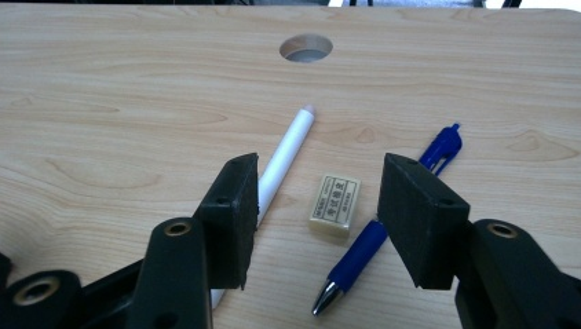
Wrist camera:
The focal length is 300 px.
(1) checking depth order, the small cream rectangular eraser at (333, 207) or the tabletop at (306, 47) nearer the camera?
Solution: the small cream rectangular eraser
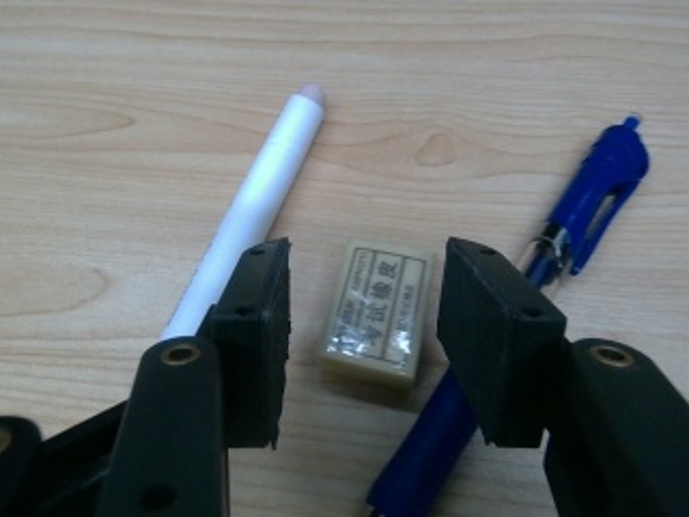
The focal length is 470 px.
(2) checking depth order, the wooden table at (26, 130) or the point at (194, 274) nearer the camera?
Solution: the point at (194, 274)
